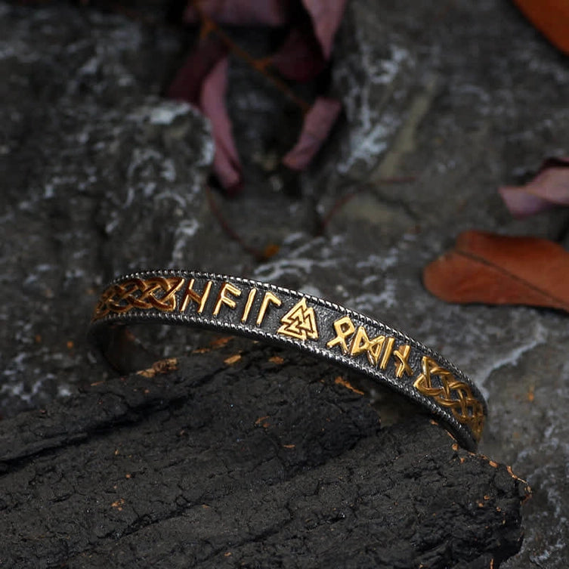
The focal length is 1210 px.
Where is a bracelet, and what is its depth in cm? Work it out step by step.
Pixel: (299, 333)
Edges: (112, 282), (480, 394)
Size in pixels = sqrt((480 - 112)^2 + (394 - 282)^2) = 385 px
Real size ≈ 6.2 cm
Distance from the camera = focal length * real size / size in pixels = 1210 * 6.2 / 385 = 19.5 cm
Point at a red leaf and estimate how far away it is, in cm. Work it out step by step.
Pixel: (221, 127)
Edges: (213, 68), (231, 192)
Size in pixels = sqrt((231 - 213)^2 + (192 - 68)^2) = 125 px
Real size ≈ 2.5 cm
Distance from the camera = focal length * real size / size in pixels = 1210 * 2.5 / 125 = 24.2 cm
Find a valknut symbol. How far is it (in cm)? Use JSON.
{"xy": [299, 322], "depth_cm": 19.2}
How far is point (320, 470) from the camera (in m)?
0.184
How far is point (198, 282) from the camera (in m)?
0.197
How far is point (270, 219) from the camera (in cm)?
23.7
